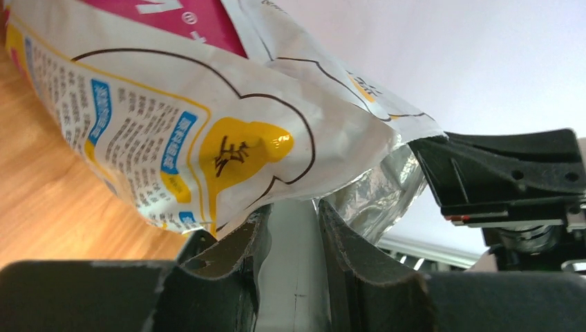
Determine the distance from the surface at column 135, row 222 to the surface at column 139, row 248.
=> 4.2 cm.
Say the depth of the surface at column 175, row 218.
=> 16.2 cm.
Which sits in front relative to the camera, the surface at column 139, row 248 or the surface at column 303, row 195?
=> The surface at column 303, row 195.
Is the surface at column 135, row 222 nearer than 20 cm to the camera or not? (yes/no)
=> No.
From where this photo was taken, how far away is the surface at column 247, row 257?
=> 7.8 cm.
